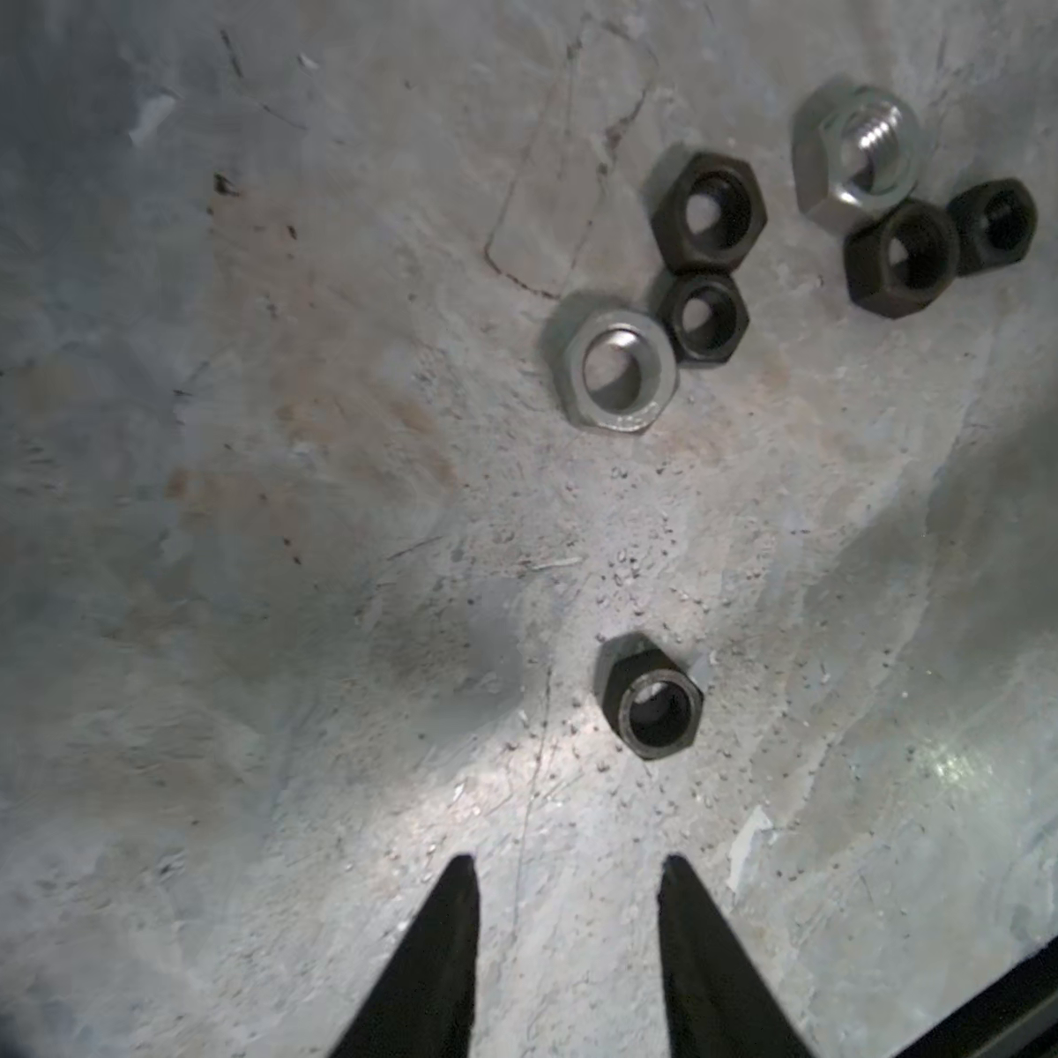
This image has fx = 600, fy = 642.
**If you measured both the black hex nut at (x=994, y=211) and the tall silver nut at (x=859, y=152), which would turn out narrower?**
black hex nut

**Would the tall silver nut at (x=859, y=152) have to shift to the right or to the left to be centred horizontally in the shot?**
left

